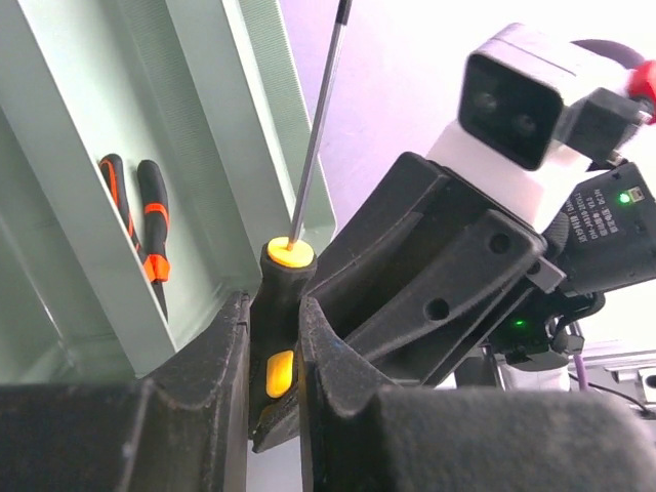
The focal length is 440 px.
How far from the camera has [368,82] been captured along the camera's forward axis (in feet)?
2.111

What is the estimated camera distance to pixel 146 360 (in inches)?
11.62

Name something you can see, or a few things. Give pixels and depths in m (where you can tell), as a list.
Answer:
- screwdriver (283,297): 0.134 m
- box (9,144)

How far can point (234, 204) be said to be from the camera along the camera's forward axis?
407 mm

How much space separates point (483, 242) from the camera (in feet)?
0.562

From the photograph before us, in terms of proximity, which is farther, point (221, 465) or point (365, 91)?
point (365, 91)

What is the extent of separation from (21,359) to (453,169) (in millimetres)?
365

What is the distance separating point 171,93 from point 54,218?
14.4 cm

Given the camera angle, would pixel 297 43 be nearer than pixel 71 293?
No

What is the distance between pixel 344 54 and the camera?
628mm

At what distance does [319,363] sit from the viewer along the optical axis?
0.284 feet

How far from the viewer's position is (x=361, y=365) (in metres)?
0.087

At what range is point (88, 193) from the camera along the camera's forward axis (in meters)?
0.252

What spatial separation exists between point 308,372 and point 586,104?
138mm

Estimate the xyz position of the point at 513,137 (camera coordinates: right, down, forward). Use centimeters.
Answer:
(7.1, -4.2, 18.0)

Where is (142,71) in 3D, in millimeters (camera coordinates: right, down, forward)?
(-160, -151, 367)

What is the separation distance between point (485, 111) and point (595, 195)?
88 millimetres

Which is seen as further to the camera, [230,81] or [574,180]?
[230,81]
